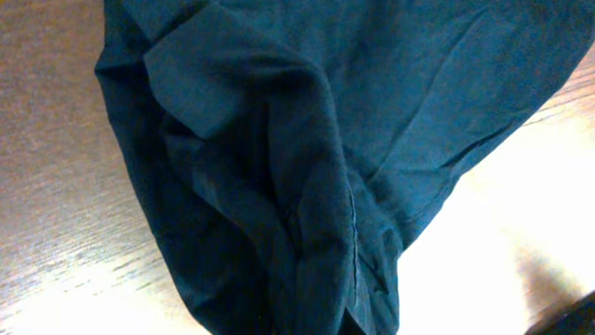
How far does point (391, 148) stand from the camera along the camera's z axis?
233 millimetres

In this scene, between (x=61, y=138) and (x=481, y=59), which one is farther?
(x=481, y=59)

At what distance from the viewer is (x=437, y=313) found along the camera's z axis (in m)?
0.321

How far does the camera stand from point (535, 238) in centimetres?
33.7

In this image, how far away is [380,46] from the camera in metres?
0.206

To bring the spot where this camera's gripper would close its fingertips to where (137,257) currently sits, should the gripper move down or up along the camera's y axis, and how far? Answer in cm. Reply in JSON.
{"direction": "down", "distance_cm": 2.5}

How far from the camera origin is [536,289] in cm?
37.3

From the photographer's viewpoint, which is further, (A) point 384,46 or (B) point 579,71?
(B) point 579,71

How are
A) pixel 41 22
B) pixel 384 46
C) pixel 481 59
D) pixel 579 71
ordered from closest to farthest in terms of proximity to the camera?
pixel 41 22
pixel 384 46
pixel 481 59
pixel 579 71

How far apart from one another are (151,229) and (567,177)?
1.323 ft

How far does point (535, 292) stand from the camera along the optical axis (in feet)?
1.228

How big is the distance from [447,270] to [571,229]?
0.182 meters

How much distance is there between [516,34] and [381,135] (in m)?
0.136

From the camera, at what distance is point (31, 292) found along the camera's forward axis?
0.182 m

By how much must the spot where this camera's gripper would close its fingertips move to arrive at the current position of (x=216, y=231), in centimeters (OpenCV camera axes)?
(-5.0, 0.5, 9.1)

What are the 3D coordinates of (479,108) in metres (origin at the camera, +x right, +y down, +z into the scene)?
(0.152, -0.050, 0.252)

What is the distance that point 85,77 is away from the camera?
15.7 cm

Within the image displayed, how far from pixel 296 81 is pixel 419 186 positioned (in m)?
0.146

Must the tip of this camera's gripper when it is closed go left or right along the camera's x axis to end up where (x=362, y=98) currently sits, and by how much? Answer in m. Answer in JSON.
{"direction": "right", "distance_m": 0.046}

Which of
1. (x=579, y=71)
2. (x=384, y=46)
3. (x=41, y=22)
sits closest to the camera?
(x=41, y=22)

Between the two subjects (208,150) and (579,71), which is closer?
(208,150)

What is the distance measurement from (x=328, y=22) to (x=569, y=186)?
0.329m

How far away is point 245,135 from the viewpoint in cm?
18.0

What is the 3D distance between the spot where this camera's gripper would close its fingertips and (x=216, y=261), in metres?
0.105

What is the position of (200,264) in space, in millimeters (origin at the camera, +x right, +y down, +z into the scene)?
(-60, 59, 185)

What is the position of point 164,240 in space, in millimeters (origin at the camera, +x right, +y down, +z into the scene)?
(-82, 44, 184)

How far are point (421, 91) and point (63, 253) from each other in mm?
264
